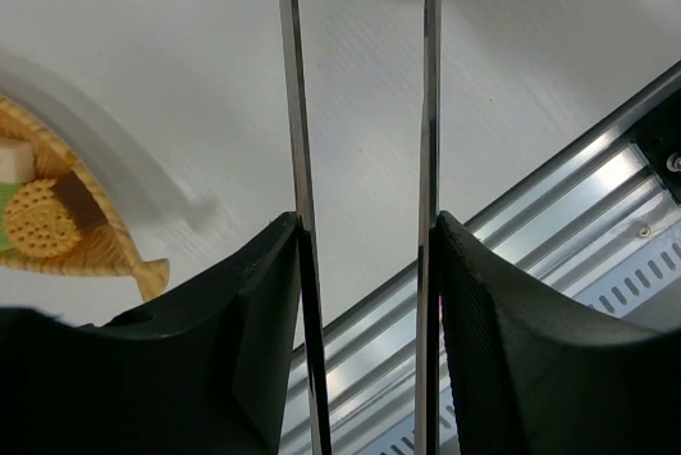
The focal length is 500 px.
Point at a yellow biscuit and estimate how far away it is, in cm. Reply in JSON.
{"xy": [41, 230], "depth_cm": 30.5}
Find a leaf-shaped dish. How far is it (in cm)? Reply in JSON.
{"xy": [106, 249], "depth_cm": 31.2}
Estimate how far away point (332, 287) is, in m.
0.36
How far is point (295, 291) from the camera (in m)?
0.14
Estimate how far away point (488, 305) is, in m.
0.08
